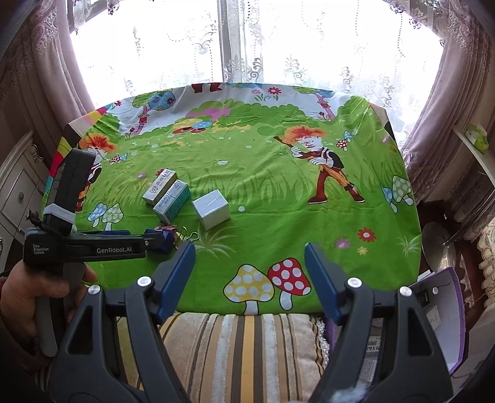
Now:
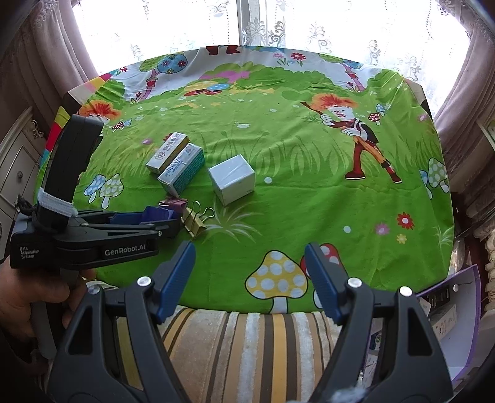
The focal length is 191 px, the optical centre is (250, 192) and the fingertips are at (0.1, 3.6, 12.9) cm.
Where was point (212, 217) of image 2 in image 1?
[197, 239]
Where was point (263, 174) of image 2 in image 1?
[237, 204]
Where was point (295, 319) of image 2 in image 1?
[263, 318]
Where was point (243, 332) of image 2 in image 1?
[220, 326]
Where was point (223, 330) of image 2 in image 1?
[205, 325]
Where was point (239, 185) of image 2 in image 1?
[217, 213]
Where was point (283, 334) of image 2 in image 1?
[252, 329]
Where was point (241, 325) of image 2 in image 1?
[219, 322]
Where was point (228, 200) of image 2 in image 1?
[209, 225]
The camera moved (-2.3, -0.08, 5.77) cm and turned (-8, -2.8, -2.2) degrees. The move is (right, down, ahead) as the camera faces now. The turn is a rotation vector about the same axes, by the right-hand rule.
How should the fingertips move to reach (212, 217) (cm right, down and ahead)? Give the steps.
Same point in image 1: (197, 239)
Lens distortion: small
Corrected for the turn = (197, 239) rotated by (8, 2.8, 2.2) degrees = (207, 209)
Parallax in y = 209 - 217 = -8 px, too small to triangulate
Depth ≈ 22.7 cm
Right of the camera = (x - centre x) × depth / focal length = (212 - 250) × 22.7 / 191 = -4.5 cm
Down from the camera = (y - centre y) × depth / focal length = (217 - 192) × 22.7 / 191 = 3.0 cm
Offset = (right, down, depth) - fingertips = (-4.5, 3.0, 22.7) - (0.1, 3.6, 12.9) = (-4.6, -0.6, 9.8) cm
Between the fingers? no
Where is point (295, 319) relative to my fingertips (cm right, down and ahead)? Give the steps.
Same point in image 1: (263, 318)
Lens distortion: large, but it mostly cancels out here
Corrected for the turn = (263, 318) rotated by (8, 2.8, 2.2) degrees = (267, 284)
Parallax in y = 284 - 319 = -35 px
Pixels from centre = 284 - 192 = 92 px
Depth = (focal length × move down - pixels from centre × move ahead) / parallax = (191 × (-0.08) - 92 × 5.77) / (-35) = (-15.28 - 530.84) / (-35) = -546.12 / (-35) = 15.6 cm
Right of the camera ≈ 4.5 cm
Down from the camera ≈ 12.7 cm
Offset = (right, down, depth) - fingertips = (4.5, 12.7, 15.6) - (0.1, 3.6, 12.9) = (4.4, 9.1, 2.7) cm
Between the fingers? no
